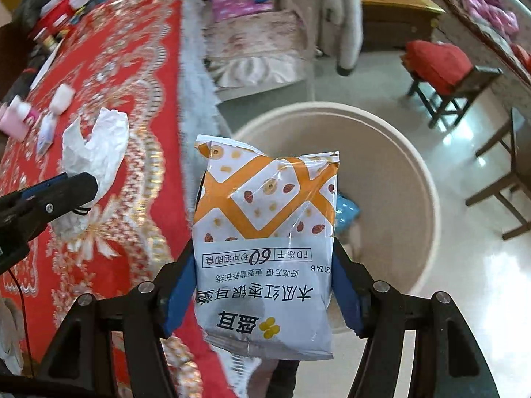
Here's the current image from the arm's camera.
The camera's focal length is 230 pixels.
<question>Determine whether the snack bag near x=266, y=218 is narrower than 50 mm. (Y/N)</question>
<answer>N</answer>
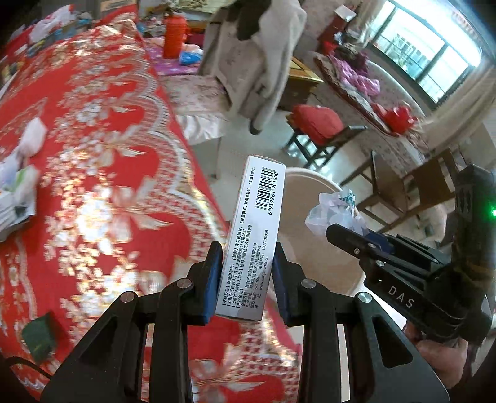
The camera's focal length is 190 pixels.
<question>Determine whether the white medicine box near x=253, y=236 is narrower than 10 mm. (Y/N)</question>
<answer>N</answer>
